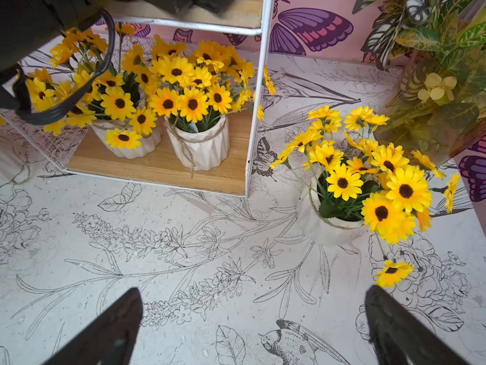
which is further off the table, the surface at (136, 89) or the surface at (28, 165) the surface at (136, 89)
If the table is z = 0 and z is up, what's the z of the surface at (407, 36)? roughly 8 inches
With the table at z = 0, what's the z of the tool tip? roughly 9 inches
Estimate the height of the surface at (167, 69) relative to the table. roughly 7 inches
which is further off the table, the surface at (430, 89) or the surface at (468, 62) the surface at (468, 62)
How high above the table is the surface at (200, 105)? roughly 6 inches
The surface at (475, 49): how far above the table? roughly 8 inches
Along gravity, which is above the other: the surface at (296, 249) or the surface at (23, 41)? the surface at (23, 41)
